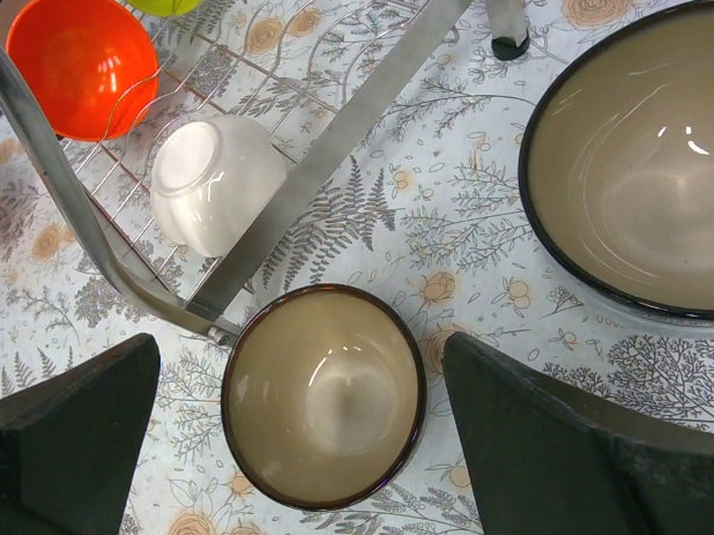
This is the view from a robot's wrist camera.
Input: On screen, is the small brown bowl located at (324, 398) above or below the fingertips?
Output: below
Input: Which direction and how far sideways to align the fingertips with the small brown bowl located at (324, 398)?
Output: right 1.3cm
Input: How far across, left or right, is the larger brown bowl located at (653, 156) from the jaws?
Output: right 15.8cm
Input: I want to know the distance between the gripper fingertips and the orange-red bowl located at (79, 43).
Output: 37.3cm
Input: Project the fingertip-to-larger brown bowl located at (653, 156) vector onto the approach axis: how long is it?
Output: 10.5cm
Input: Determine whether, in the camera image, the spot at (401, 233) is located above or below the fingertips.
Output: above
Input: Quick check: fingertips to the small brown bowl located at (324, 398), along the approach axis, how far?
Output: 5.8cm
